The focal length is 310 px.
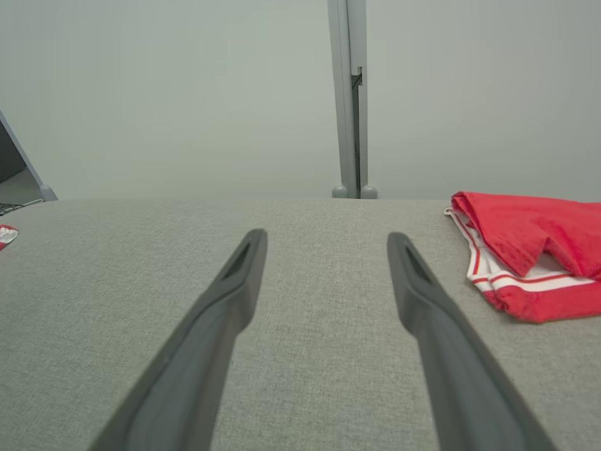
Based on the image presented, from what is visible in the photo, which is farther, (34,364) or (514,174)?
(514,174)

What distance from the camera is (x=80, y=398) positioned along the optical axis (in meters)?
0.231

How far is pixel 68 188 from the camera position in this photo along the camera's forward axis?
102.6 centimetres

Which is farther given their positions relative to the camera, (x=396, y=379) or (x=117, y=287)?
(x=117, y=287)

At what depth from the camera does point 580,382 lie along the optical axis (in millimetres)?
179

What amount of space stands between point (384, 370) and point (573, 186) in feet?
2.131

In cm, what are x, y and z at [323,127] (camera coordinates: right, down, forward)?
(5.1, -21.6, 66.7)

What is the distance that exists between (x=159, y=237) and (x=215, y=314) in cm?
36.3

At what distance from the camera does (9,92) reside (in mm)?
870

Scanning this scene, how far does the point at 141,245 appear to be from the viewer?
391mm

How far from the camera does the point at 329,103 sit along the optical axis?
0.634 metres

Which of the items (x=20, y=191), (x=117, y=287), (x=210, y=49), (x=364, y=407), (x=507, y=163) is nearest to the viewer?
(x=364, y=407)

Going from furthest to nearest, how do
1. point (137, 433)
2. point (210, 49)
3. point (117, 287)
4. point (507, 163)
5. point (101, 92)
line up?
1. point (101, 92)
2. point (210, 49)
3. point (507, 163)
4. point (117, 287)
5. point (137, 433)

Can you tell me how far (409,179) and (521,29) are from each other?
332mm

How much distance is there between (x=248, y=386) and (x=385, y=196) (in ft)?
1.909

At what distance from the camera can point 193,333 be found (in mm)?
70

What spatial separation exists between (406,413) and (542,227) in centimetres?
20.5

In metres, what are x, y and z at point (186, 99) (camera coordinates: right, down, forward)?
(-0.264, -0.293, 0.725)

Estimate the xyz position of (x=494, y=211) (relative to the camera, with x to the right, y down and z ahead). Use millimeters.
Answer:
(198, -15, 292)

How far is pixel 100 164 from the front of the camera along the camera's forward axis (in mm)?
923

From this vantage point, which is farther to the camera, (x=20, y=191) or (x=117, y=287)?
(x=20, y=191)

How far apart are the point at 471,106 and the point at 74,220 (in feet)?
2.352

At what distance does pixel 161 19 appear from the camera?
0.641 metres
